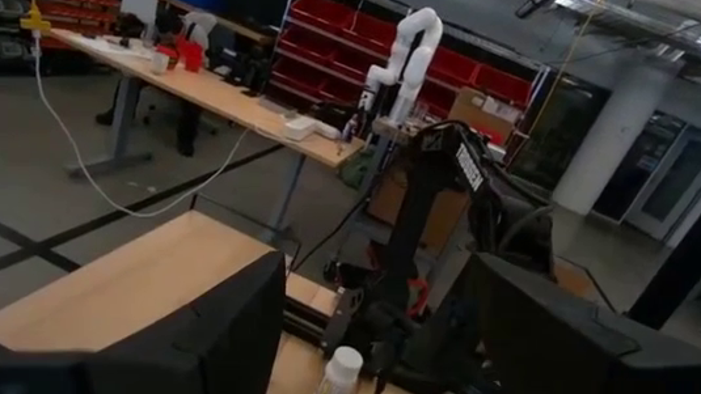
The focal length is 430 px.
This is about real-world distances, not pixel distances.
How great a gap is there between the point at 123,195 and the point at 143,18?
3.086m

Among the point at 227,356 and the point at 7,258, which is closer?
the point at 227,356

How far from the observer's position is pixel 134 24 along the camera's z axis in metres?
4.598

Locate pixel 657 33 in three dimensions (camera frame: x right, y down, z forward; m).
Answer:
(3.271, -1.747, 4.530)

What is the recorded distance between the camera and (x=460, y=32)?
15.980 ft

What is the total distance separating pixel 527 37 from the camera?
4970 mm

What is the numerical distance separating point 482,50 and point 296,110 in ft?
10.220

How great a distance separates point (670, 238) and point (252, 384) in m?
6.903

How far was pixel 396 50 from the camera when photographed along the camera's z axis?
2.350 meters

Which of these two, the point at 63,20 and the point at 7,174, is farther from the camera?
the point at 63,20

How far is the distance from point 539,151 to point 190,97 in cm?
458.0

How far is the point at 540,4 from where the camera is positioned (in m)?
4.481

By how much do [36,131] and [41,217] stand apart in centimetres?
111.2

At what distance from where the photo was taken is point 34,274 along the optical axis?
1.791 metres

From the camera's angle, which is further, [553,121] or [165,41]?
[553,121]

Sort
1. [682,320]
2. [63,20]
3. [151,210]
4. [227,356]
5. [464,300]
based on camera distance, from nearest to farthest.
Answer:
[227,356]
[464,300]
[151,210]
[63,20]
[682,320]

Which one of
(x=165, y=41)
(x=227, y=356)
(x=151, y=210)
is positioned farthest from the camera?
(x=165, y=41)

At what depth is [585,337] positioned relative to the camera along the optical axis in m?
0.065

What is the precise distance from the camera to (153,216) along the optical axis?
100.35 inches

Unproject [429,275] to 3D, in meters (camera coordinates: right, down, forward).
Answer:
(0.505, 0.505, 2.726)

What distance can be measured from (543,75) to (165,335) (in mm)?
5351

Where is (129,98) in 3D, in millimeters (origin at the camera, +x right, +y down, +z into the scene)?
(-1426, -633, 2710)

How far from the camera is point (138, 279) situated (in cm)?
51.9
